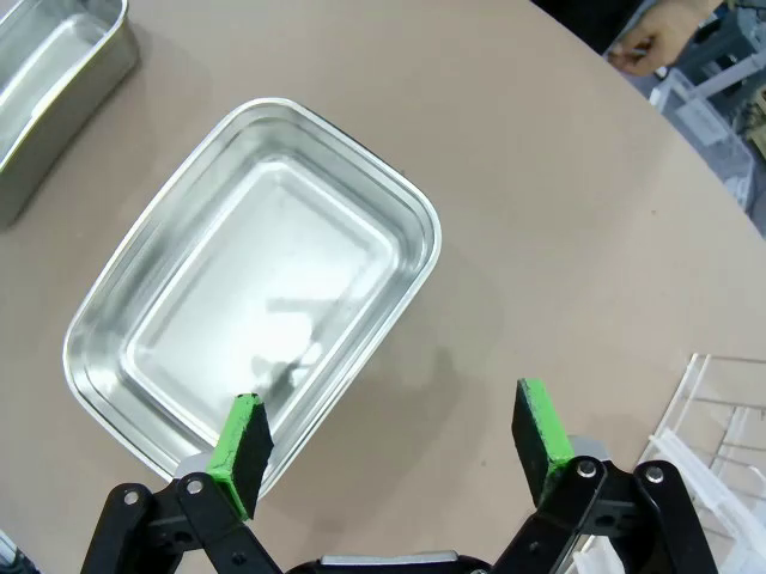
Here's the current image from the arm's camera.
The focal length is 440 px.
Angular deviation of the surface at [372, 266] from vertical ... 89°
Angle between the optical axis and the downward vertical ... 10°
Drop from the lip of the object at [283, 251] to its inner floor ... 5 centimetres
